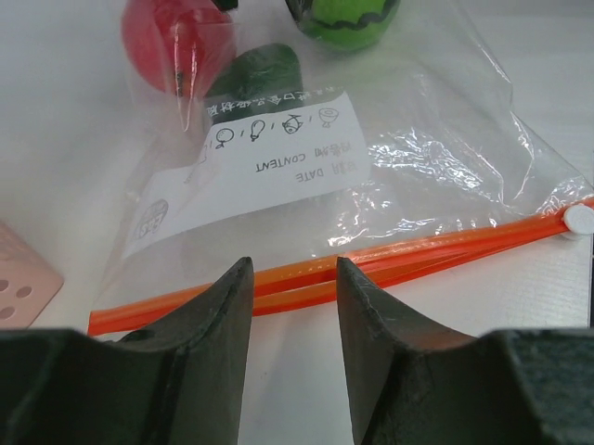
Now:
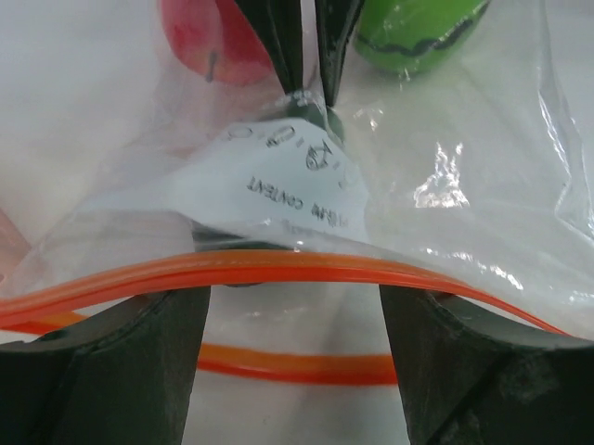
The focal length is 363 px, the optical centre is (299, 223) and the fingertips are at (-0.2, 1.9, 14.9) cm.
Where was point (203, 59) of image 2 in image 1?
[173, 80]
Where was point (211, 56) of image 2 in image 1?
[178, 76]
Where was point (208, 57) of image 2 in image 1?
[176, 78]
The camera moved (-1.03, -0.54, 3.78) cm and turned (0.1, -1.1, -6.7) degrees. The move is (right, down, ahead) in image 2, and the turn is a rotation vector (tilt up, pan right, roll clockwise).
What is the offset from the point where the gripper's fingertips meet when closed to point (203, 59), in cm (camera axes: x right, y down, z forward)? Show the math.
Match in image 1: (173, 80)
Lens distortion: too large to triangulate
Depth by eye ≈ 23.1 cm
Right of the camera = (x - centre x) * depth / focal length = (203 - 299) * 23.1 / 363 = -6.1 cm
Down from the camera = (y - centre y) * depth / focal length = (59 - 223) * 23.1 / 363 = -10.4 cm
From the fingertips = (right, down, depth) - fingertips = (-6.1, -10.4, 23.1) - (-0.2, 1.9, 14.9) = (-5.9, -12.3, 8.2) cm
Between the fingers? no
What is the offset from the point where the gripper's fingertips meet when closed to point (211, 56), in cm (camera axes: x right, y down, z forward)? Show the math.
Match in image 1: (178, 76)
Lens distortion: small
With the camera's turn undone = (178, 76) rotated by (-0.1, 1.1, 6.7) degrees = (204, 65)
Parallax in y = 65 - 56 = 9 px, too small to triangulate
Depth by eye ≈ 22.7 cm
Right of the camera ≈ -5.6 cm
Down from the camera ≈ -10.6 cm
From the fingertips = (right, down, depth) - fingertips = (-5.6, -10.6, 22.7) - (-0.2, 1.9, 14.9) = (-5.4, -12.5, 7.8) cm
Between the fingers? no
